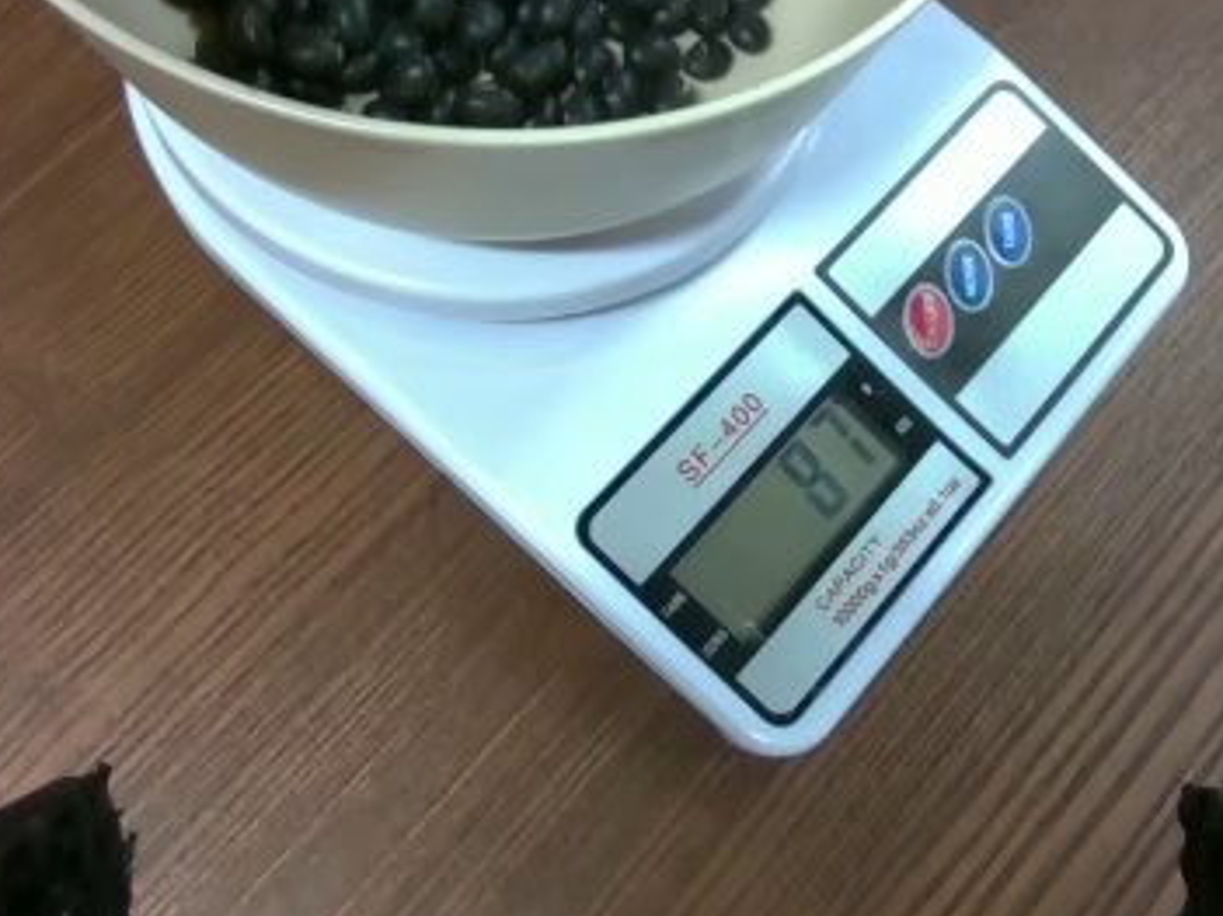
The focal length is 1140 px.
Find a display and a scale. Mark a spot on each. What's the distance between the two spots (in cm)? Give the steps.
Display: pixel (803, 503), depth ≈ 22.1 cm
Scale: pixel (750, 395), depth ≈ 22.3 cm
Gap in the image plane ≈ 2.3 cm
Depth gap = 22.3 − 22.1 = 0.2 cm
Straight-line distance = √(gap in the image plane² + depth gap²) = √(2.3² + 0.2²) = 2.3 cm
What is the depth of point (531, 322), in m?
0.219
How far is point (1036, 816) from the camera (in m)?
0.231
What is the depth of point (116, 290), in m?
0.235
